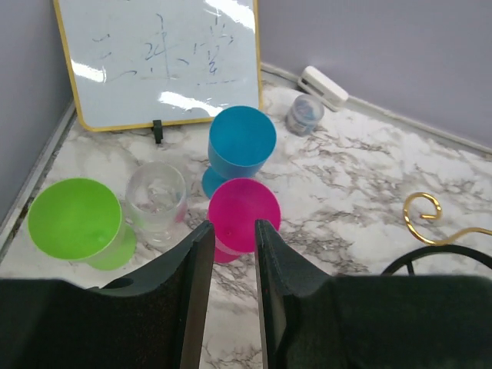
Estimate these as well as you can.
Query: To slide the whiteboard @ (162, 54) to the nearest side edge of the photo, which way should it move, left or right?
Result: left
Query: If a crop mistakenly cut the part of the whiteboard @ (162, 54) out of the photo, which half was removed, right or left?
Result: left
